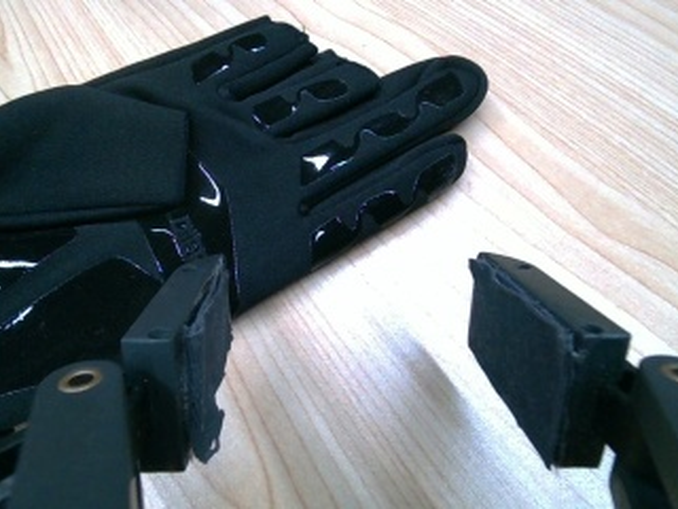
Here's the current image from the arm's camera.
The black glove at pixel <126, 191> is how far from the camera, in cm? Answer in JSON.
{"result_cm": 12.8}
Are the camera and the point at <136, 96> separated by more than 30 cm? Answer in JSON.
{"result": false}
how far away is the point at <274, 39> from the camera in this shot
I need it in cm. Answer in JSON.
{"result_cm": 16.1}
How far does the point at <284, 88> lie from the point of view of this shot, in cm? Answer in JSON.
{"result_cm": 15.1}
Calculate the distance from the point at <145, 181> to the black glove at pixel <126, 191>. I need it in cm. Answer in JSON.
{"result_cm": 0.6}
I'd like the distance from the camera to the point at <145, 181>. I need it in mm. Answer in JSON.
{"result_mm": 129}
